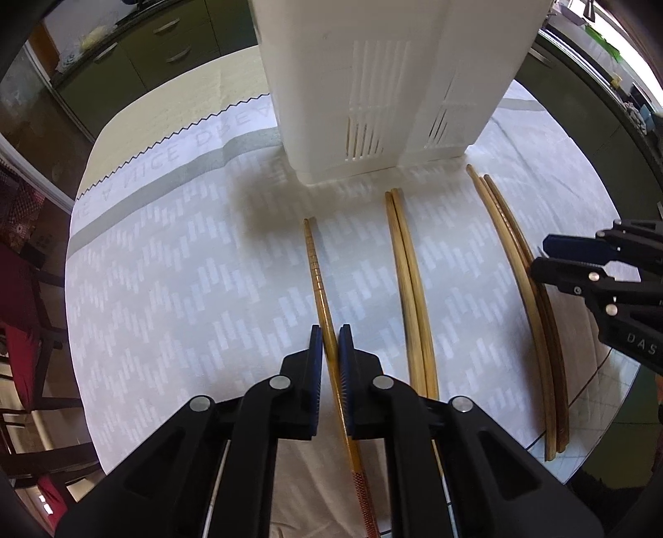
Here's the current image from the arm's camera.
which one is more distant the spot at pixel x=291, y=135 or the white utensil holder at x=385, y=83
It's the spot at pixel x=291, y=135.
Answer this for the image: the spot at pixel x=532, y=166 closer to the camera than the spot at pixel x=118, y=317?
No.
Estimate the true distance between the white utensil holder at x=385, y=83 and the spot at pixel x=532, y=166. Roughly is fine.
I'd say 7 in.
As seen in the photo, which lies farther from the camera: the spot at pixel x=313, y=116 or the spot at pixel x=160, y=270?
I'd go with the spot at pixel x=160, y=270.
What's the depth to the spot at pixel x=220, y=124? Roughly is fine.
The camera is 7 in from the spot at pixel x=220, y=124.
What's the distance from my viewpoint to the spot at pixel x=351, y=247? Roughly is fine.
It's about 6 in away.
